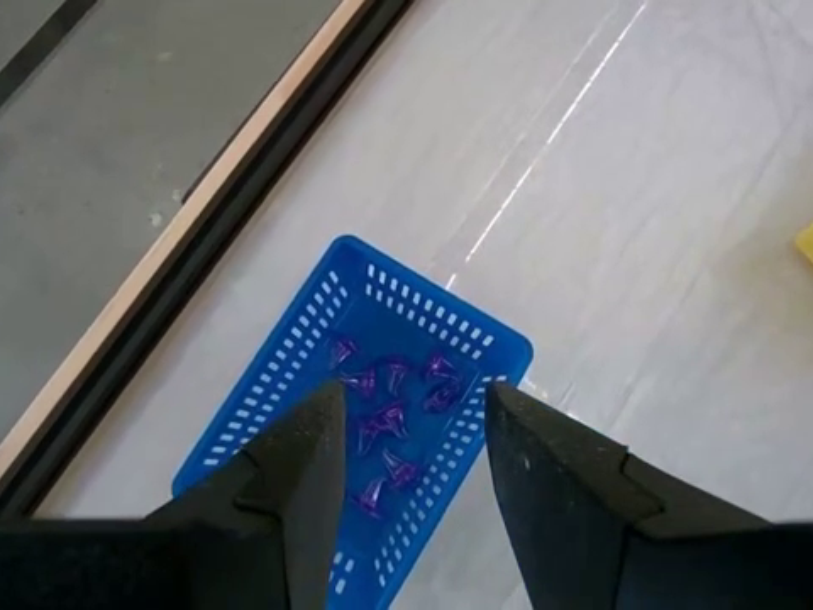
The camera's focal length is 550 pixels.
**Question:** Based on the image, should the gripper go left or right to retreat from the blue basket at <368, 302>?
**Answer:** right

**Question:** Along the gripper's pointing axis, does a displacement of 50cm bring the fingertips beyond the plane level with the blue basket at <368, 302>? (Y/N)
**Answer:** Y

